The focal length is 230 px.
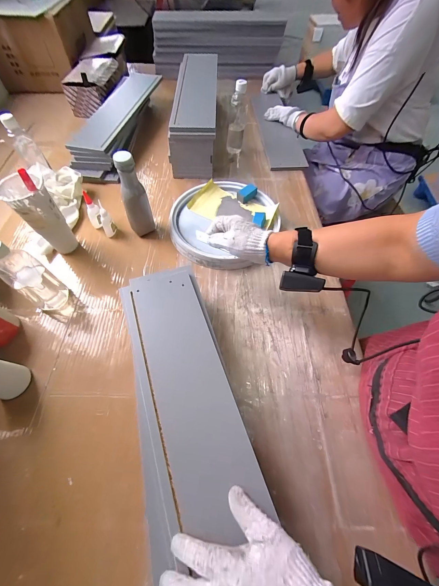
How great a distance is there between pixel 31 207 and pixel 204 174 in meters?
0.51

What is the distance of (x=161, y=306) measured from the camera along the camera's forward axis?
0.44 meters

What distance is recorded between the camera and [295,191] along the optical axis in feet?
2.56

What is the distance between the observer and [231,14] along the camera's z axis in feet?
3.77

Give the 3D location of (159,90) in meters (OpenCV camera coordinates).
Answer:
(-0.282, -0.924, 1.099)

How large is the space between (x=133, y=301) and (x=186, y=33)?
140.7 centimetres

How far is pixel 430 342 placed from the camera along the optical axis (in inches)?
8.68

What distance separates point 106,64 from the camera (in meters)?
1.04

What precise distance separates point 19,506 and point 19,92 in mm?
1673

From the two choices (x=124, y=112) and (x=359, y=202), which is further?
(x=124, y=112)

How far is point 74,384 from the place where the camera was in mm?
437

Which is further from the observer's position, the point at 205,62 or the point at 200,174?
the point at 205,62

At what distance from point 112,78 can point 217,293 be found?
115.8cm

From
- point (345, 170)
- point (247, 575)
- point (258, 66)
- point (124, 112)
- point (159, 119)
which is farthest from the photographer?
point (258, 66)

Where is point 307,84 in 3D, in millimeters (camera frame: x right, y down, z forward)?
(424, -1016, 1212)

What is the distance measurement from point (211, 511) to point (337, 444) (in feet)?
0.81

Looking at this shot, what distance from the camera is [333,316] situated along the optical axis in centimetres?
53.9

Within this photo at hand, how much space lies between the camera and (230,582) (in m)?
0.21

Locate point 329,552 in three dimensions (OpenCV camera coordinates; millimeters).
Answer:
(157, 378, 331)

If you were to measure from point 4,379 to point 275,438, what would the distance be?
491 millimetres

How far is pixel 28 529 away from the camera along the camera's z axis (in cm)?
32.8

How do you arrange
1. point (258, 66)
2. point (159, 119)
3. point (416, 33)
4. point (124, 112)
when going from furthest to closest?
point (258, 66)
point (159, 119)
point (124, 112)
point (416, 33)

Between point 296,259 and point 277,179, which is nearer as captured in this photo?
point 296,259
